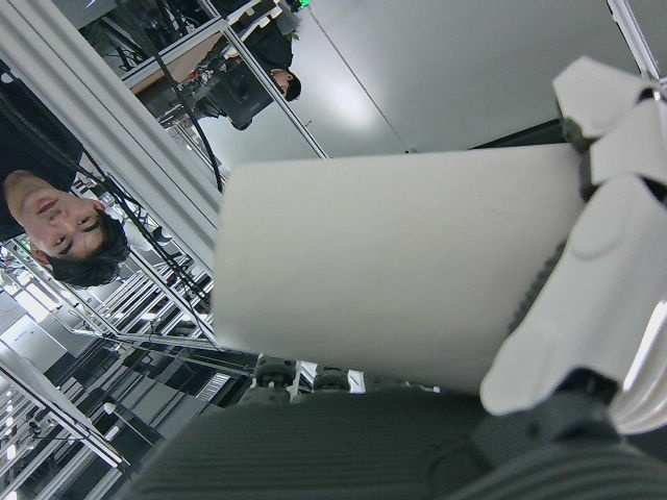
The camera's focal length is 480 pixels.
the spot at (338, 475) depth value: 8.5 cm.
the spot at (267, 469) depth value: 8.9 cm.
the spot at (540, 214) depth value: 11.0 cm.
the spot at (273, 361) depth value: 14.9 cm.
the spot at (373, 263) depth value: 11.8 cm.
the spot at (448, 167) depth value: 12.1 cm.
